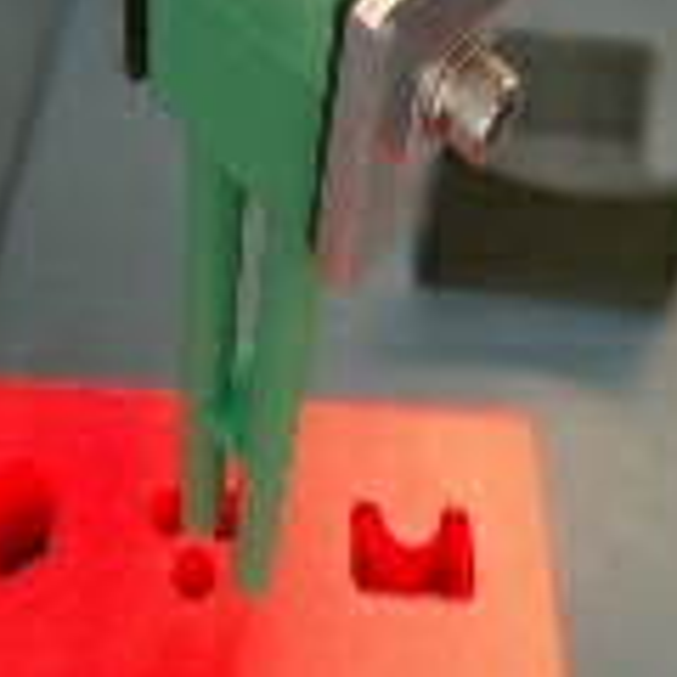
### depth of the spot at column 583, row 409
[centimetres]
Somewhere near 41.2 centimetres.

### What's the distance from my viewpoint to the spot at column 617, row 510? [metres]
The camera is 0.391 metres from the spot at column 617, row 510.

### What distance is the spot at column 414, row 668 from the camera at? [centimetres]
Approximately 29.6 centimetres.

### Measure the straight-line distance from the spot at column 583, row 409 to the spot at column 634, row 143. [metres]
Straight line: 0.128 metres.

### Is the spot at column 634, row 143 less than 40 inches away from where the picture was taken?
Yes

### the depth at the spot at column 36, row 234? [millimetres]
Roughly 423 millimetres from the viewpoint.

